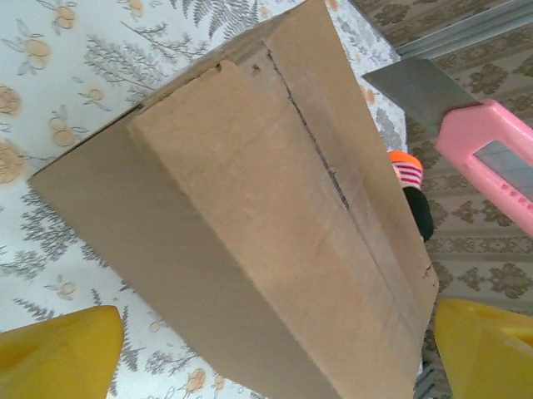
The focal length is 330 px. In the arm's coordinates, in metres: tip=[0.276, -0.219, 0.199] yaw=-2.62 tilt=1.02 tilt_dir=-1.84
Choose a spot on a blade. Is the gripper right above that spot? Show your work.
Blade: pixel (415, 88)
Where the gripper would land: (66, 288)
Error right in the picture: about 0.036 m
Error up in the picture: about 0.074 m
Picture right, in the arm's axes = (cos(yaw), sin(yaw)) = (cos(-2.62), sin(-2.62)) = (-0.867, -0.498)
Picture up, in the arm's axes = (-sin(yaw), cos(yaw)) = (0.498, -0.867)
Move = error right * picture right + error up * picture up = 0.036 * (-0.867, -0.498) + 0.074 * (0.498, -0.867) = (0.006, -0.082) m
Goal = tip + move = (0.276, -0.219) + (0.006, -0.082) = (0.282, -0.301) m
Length of the move = sqrt(0.006^2 + (-0.082)^2) = 0.082 m
Lined up (within 0.02 m)? 0.082 >= 0.02, so no
